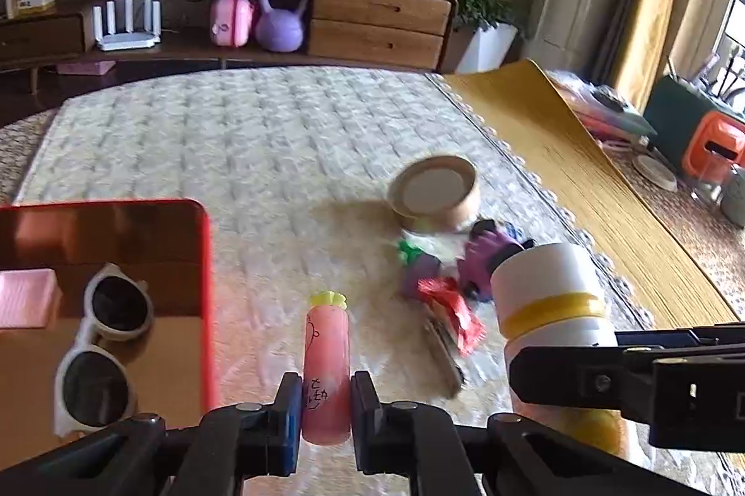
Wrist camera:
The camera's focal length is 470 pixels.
Am I right that the smooth pink tube is wider than 2.6 cm? Answer: no
Let me know the depth of the smooth pink tube. In centimetres, please. Answer: around 15 cm
